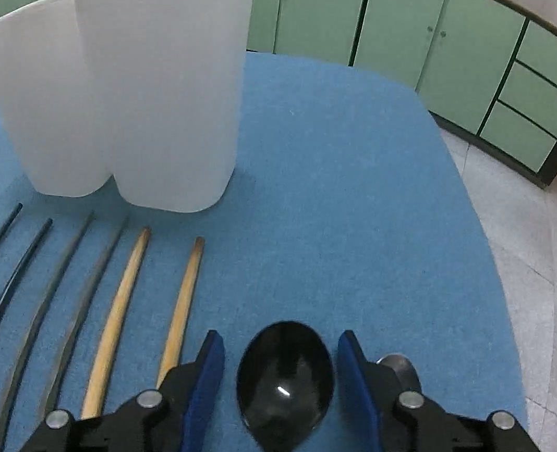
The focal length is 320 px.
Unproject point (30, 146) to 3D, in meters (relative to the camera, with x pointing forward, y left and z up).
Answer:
(0.143, 0.145, 0.052)

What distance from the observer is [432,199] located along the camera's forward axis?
7.88 inches

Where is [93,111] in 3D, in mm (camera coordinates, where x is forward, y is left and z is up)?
(138, 95, 62)

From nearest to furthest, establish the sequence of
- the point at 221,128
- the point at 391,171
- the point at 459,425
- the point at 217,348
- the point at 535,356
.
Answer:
the point at 459,425 < the point at 217,348 < the point at 221,128 < the point at 391,171 < the point at 535,356

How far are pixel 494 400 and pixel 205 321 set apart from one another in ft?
0.47

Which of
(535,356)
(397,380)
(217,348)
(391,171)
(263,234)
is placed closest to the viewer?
(397,380)

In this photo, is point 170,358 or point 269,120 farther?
point 269,120

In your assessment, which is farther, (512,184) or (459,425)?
(512,184)

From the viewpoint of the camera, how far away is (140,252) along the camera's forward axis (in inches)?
5.69

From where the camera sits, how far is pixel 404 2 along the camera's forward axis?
1.13m

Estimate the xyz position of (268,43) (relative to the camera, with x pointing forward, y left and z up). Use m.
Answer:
(1.672, 0.058, 1.082)

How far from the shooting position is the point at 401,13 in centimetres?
117.0

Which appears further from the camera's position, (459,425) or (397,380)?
(397,380)

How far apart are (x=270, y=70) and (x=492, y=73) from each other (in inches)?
53.15

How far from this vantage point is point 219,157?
0.15 metres

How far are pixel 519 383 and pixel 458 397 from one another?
0.145 ft

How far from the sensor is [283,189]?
188 millimetres

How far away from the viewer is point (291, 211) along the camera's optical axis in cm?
17.6

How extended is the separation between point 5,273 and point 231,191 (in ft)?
0.47

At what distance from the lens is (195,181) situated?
15.6 centimetres

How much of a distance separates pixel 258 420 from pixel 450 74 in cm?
160.0

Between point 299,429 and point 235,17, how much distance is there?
14.8 centimetres

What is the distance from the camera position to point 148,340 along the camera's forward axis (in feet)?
0.39
